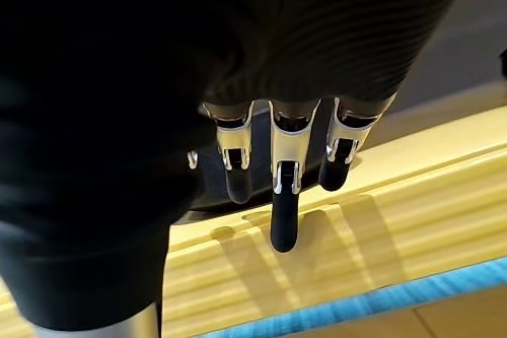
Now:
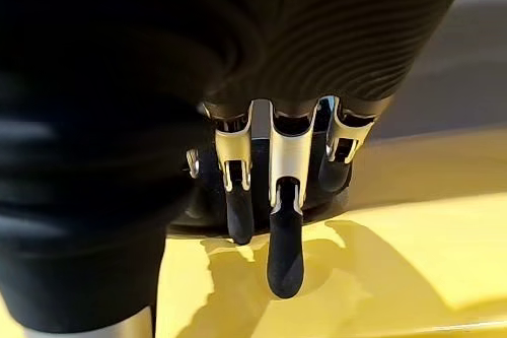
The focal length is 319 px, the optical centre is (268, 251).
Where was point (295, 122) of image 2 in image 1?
on the gripper
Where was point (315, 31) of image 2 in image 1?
on the gripper
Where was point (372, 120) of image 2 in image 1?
on the gripper
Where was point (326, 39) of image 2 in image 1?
on the gripper
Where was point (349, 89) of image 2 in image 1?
on the gripper
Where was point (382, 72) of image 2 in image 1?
on the gripper
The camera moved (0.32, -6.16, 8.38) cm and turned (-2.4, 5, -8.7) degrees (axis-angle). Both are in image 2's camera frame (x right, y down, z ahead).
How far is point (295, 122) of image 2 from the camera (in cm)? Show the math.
Same point in image 1: it moves with the camera, so can't triangulate
Depth by eye ≈ 11.8 cm
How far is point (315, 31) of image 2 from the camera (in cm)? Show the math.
Same point in image 1: it moves with the camera, so can't triangulate
Depth by eye ≈ 6.1 cm
